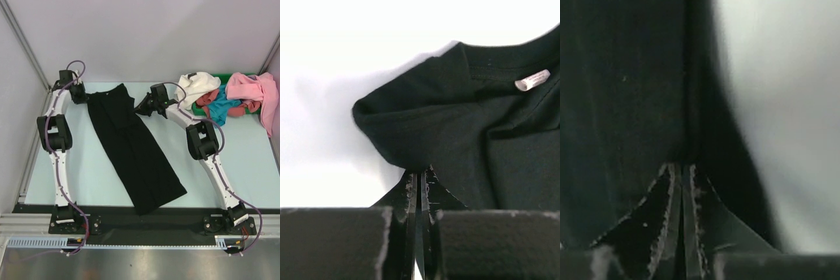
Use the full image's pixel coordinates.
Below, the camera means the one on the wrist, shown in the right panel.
lens-to-point at x=676, y=54 distance ... 16.4 centimeters.
the point at x=830, y=108 camera depth ... 12.8 centimeters.
the point at x=789, y=149 distance from the point at x=801, y=228 ... 2.6 centimeters.
distance between the point at x=772, y=30 and the point at x=761, y=90 ... 1.9 centimeters.
depth of the point at x=801, y=228 ... 15.4 centimeters.
estimated depth of the point at x=789, y=93 ... 13.7 centimeters.
